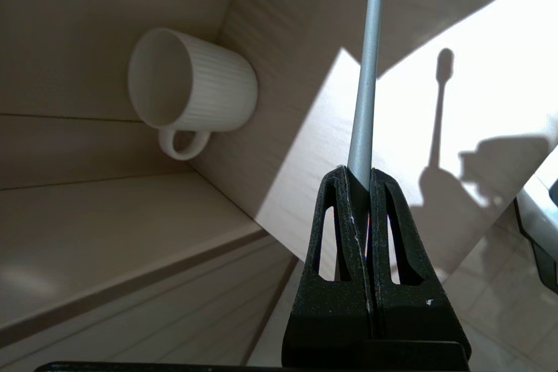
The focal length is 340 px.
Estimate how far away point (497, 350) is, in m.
1.000
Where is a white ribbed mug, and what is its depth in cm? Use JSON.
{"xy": [180, 67], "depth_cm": 33.2}
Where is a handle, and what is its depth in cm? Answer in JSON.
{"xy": [189, 153], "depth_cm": 36.7}
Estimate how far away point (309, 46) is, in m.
0.337
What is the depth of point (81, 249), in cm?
25.2
